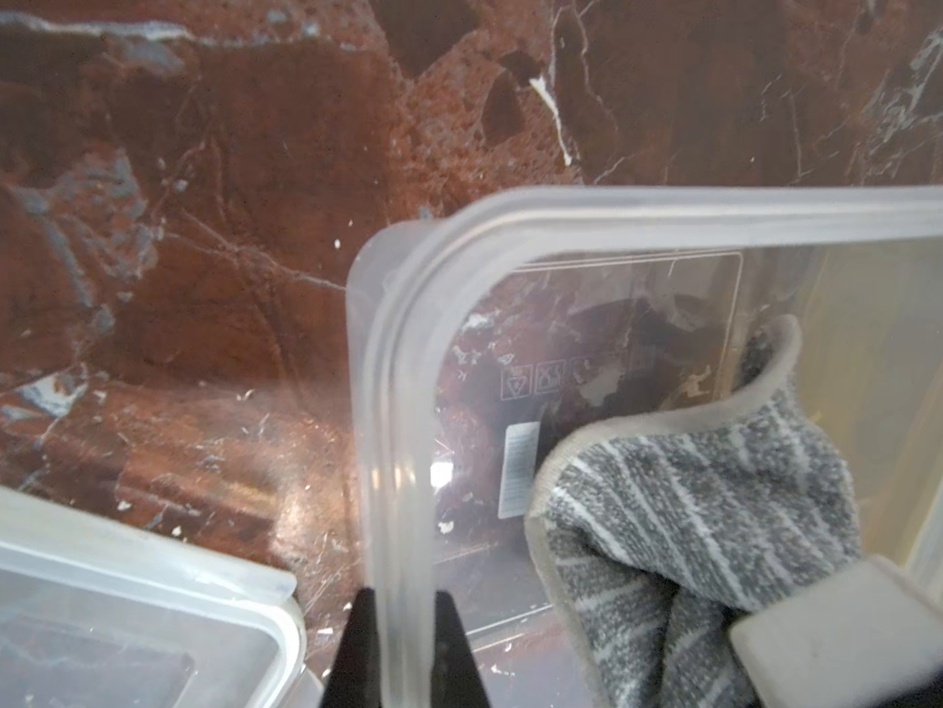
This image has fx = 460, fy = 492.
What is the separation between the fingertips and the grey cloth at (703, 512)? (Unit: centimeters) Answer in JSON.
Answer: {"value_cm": 9.7}
